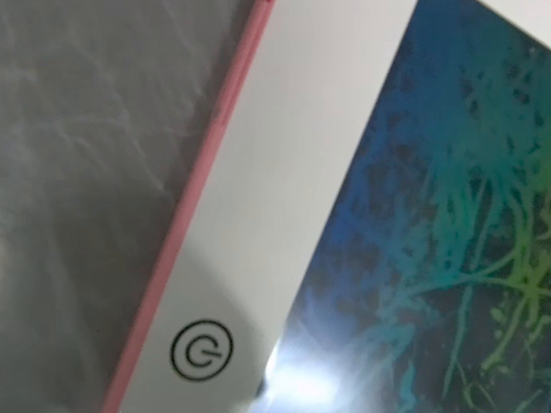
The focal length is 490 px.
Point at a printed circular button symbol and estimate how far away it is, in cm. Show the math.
Position in the image: (203, 346)
Edge pixels: (170, 350), (232, 350)
Size in pixels = 232 - 170 = 62 px
Physical size ≈ 1.3 cm
Depth = focal length × physical size / size in pixels = 490 × 1.3 / 62 = 10.3 cm
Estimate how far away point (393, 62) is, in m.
0.102
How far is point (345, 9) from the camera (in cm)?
9.7
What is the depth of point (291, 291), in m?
0.105
